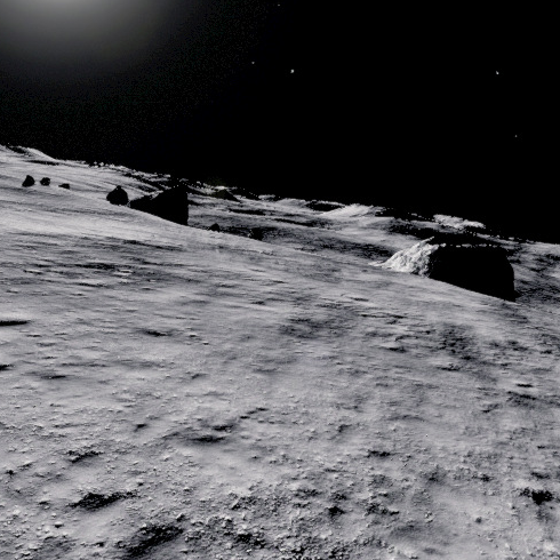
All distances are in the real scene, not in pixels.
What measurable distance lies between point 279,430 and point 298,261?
27638mm

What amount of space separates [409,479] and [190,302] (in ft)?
38.6

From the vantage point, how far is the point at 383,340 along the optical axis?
1744 centimetres

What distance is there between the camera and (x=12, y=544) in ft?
15.8

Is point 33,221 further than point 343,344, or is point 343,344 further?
point 33,221

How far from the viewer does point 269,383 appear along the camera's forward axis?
429 inches

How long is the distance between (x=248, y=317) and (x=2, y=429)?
1069 centimetres

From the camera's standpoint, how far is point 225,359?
1188 cm

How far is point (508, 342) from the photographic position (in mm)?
21275

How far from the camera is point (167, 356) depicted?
1124cm

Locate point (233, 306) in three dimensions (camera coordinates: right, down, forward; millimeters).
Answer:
(-2291, 1283, 17734)

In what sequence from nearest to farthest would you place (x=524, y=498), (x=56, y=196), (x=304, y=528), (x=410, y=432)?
(x=304, y=528)
(x=524, y=498)
(x=410, y=432)
(x=56, y=196)

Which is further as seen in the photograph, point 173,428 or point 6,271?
point 6,271

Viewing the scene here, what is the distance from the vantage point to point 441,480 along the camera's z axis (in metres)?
8.22

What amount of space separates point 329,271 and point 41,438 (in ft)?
92.7

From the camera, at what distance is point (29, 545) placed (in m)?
4.85

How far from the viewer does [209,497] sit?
20.8 feet

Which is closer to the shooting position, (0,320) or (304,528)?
(304,528)

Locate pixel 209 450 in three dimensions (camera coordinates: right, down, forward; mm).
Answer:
(-1438, 3428, 7483)

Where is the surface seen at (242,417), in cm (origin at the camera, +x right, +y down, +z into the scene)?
(-91, 327, 888)

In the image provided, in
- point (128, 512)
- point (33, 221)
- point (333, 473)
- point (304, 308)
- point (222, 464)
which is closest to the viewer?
point (128, 512)

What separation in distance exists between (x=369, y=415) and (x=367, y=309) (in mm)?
12823

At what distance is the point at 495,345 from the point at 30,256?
25279mm
